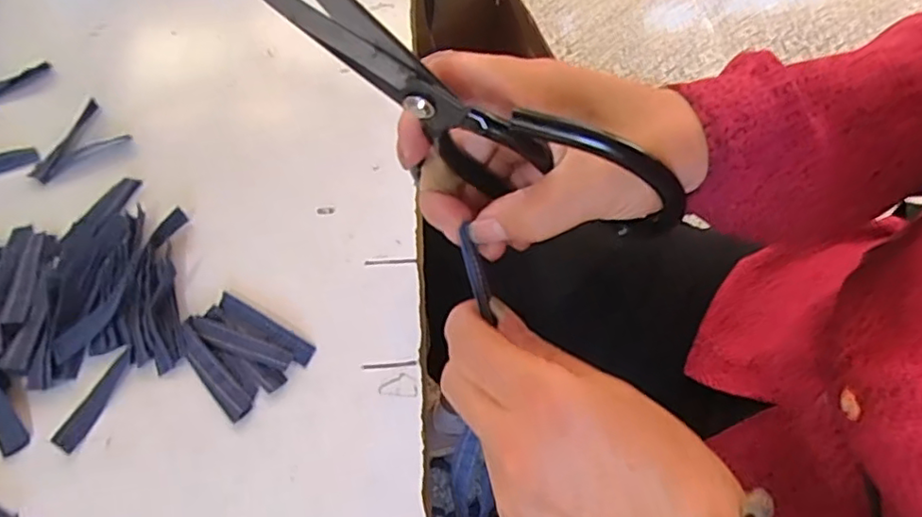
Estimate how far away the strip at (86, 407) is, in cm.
29.6
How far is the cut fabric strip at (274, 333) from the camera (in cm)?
30.9
